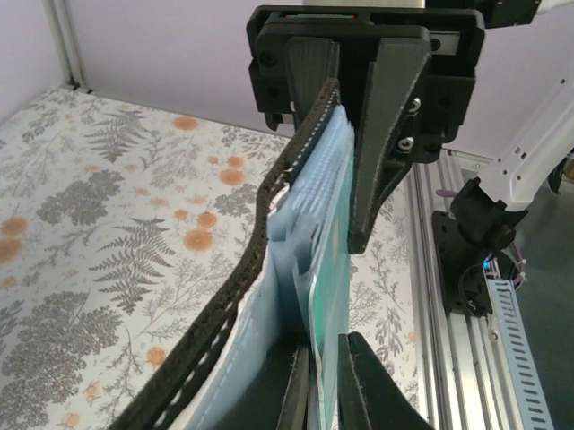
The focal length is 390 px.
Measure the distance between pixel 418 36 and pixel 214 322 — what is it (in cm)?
13.4

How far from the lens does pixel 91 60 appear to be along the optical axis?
81.2 centimetres

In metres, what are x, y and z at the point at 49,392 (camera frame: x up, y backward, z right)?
(-0.180, -0.411, -0.240)

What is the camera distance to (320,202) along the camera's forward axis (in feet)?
0.304

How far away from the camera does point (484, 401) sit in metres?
0.451

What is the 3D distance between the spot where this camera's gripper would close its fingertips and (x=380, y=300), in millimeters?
467

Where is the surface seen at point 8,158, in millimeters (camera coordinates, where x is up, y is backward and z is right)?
(89, -633, -431)

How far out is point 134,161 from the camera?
666 millimetres

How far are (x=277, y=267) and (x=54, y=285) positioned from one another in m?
0.500

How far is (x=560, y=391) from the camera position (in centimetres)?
46.8

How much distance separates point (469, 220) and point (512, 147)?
0.110 m

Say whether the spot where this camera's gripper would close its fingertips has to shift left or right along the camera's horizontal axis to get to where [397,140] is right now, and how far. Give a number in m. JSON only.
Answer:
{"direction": "right", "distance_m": 0.041}

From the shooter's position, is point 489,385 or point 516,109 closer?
point 489,385

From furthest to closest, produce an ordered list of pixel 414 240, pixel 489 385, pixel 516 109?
pixel 516 109
pixel 414 240
pixel 489 385

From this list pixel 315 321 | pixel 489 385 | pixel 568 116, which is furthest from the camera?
pixel 489 385

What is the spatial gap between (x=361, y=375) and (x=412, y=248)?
575 millimetres

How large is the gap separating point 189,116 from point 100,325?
1.461 ft

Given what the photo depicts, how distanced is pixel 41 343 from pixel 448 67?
1.589 feet

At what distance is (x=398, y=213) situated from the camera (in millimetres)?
665

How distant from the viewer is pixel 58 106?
74.2 cm

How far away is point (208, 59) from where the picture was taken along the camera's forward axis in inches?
30.36

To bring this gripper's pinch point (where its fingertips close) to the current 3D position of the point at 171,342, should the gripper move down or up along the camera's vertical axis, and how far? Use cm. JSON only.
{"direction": "down", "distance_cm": 11.4}

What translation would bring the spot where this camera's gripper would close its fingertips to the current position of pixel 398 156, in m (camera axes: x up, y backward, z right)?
(0.061, -0.081, 0.042)

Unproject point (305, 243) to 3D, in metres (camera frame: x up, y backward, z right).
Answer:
(-0.006, -0.089, 0.004)

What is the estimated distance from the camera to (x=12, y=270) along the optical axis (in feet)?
1.642

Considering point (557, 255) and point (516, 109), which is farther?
point (516, 109)

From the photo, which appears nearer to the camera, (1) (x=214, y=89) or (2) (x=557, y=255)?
(2) (x=557, y=255)
